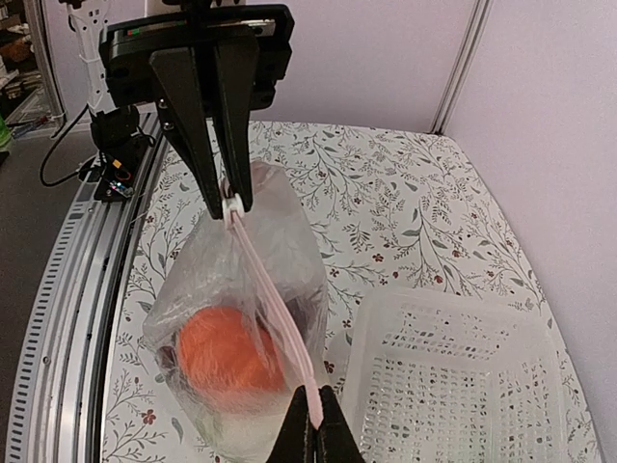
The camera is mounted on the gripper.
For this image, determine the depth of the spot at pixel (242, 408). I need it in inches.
It's about 6.9 in away.
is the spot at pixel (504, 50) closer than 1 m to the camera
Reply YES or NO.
YES
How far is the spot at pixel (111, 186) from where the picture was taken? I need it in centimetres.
Somewhere near 52.2 cm.
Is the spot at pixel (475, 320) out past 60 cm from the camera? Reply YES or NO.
NO
